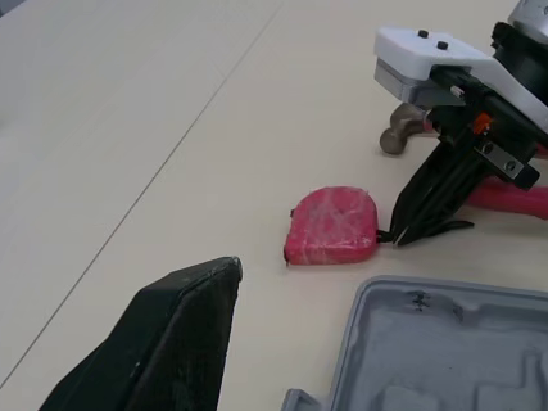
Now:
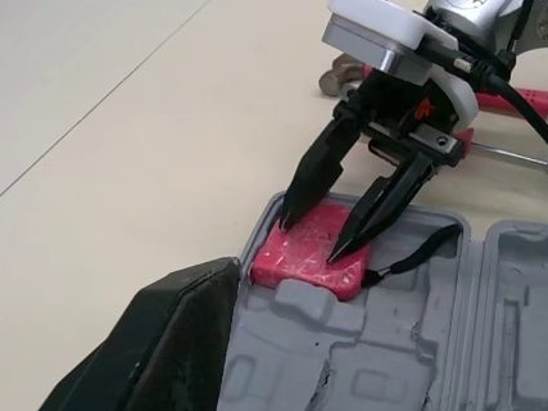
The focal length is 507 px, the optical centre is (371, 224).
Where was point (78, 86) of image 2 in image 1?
[128, 159]
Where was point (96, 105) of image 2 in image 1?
[149, 180]
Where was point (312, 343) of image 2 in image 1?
out of view
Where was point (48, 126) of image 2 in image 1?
[103, 207]
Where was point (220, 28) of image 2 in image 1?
[262, 82]
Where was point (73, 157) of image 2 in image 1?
[135, 242]
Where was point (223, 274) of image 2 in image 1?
on the gripper
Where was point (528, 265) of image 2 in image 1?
out of view
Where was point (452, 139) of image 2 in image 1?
moved
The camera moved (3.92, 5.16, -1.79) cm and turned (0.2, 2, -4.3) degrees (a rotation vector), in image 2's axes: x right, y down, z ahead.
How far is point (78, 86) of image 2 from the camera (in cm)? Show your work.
In image 1: (128, 159)
Lens distortion: small
With the camera's turn undone = (128, 159) rotated by (-0.2, -2, 4.3) degrees = (112, 141)
Disparity in y = 141 - 86 = 55 px
Pixels from centre = 141 - 224 = -83 px
Depth = (focal length * move down - pixels from centre * move ahead) / disparity = (507 * 5.16 - (-83) * (-1.79)) / 55 = (2616.12 - 148.57) / 55 = 2467.55 / 55 = 44.9 cm
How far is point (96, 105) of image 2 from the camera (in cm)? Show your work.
In image 1: (149, 180)
Lens distortion: small
With the camera's turn undone = (149, 180) rotated by (-0.2, -2, 4.3) degrees = (132, 164)
Disparity in y = 164 - 105 = 59 px
Pixels from centre = 164 - 224 = -60 px
Depth = (focal length * move down - pixels from centre * move ahead) / disparity = (507 * 5.16 - (-60) * (-1.79)) / 59 = (2616.12 - 107.4) / 59 = 2508.72 / 59 = 42.5 cm
